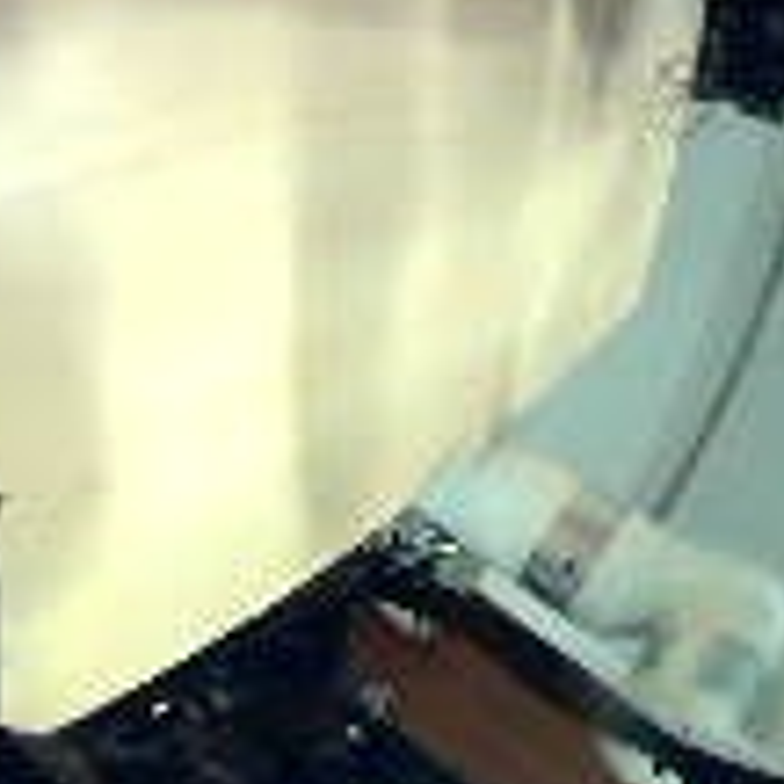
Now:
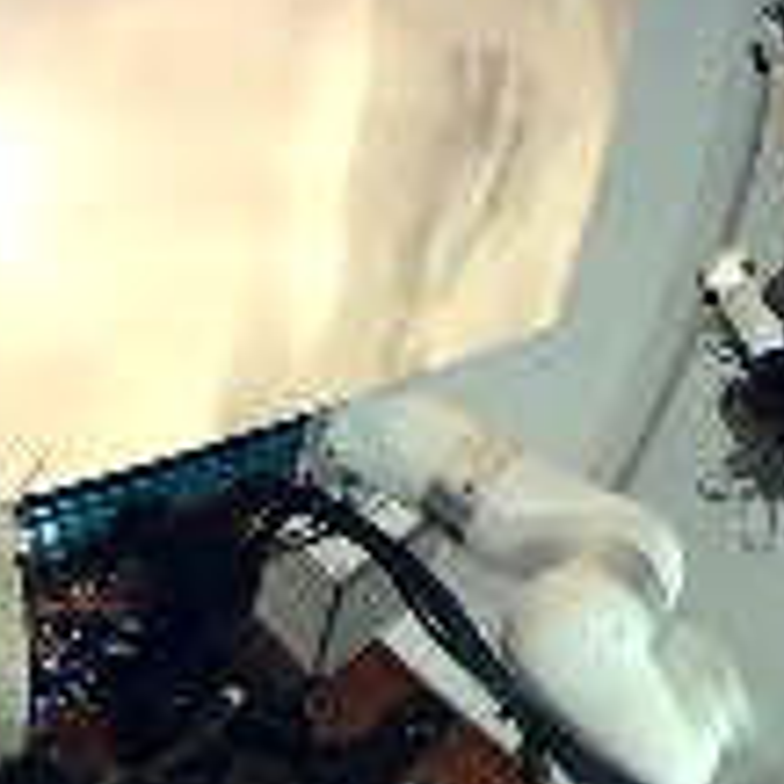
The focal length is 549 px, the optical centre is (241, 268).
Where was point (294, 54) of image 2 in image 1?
[333, 188]
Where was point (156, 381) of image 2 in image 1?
[220, 581]
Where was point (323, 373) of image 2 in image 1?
[405, 484]
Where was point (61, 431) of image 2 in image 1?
[127, 655]
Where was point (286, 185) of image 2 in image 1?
[344, 343]
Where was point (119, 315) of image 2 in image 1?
[164, 554]
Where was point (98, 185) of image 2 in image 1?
[99, 460]
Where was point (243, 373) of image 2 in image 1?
[317, 530]
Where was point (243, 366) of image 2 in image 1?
[316, 525]
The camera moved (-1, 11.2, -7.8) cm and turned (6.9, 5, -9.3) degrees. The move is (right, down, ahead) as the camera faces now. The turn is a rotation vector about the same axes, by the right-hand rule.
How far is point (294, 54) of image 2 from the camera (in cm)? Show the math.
Same point in image 1: (333, 188)
Lens distortion: too large to triangulate
Depth by eye ≈ 27.8 cm
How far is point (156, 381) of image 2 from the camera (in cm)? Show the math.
Same point in image 1: (220, 581)
Lens distortion: too large to triangulate
Depth by eye ≈ 30.0 cm
